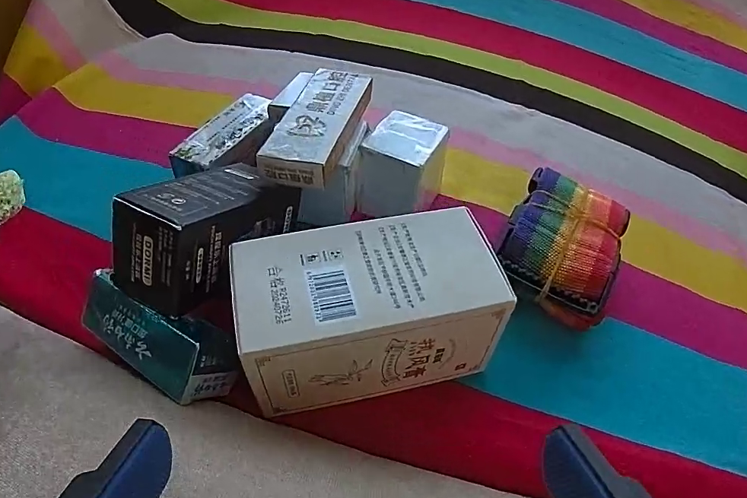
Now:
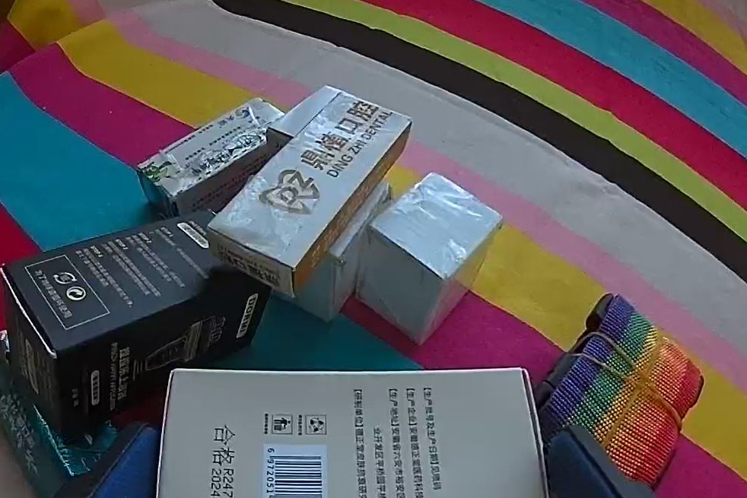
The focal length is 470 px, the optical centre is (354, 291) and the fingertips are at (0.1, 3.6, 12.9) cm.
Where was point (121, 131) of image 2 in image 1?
[135, 142]
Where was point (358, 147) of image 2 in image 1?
[342, 96]
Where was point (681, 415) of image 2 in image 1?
[618, 234]
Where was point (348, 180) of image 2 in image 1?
[341, 115]
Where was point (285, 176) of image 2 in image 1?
[299, 119]
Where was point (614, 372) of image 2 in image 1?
[555, 210]
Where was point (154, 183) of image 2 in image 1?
[187, 161]
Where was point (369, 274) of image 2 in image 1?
[364, 188]
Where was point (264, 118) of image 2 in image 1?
[258, 105]
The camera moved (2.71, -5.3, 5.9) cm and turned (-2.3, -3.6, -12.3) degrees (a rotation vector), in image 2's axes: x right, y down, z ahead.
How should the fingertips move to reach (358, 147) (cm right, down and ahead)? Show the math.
Match in image 1: (342, 96)
Lens distortion: too large to triangulate
Estimated depth ≈ 15.0 cm
Right of the camera ≈ 0.2 cm
Down from the camera ≈ -4.8 cm
Offset = (right, down, depth) − fingertips = (0.2, -4.8, 15.0) − (0.1, 3.6, 12.9) = (0.1, -8.4, 2.1) cm
Would the fingertips close on that exact spot? no
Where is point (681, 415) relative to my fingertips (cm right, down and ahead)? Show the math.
Match in image 1: (618, 234)
Lens distortion: too large to triangulate
Estimated depth ≈ 13.8 cm
Right of the camera ≈ 12.1 cm
Down from the camera ≈ 4.6 cm
Offset = (right, down, depth) − fingertips = (12.1, 4.6, 13.8) − (0.1, 3.6, 12.9) = (12.0, 1.0, 0.9) cm
Would the fingertips close on that exact spot? no
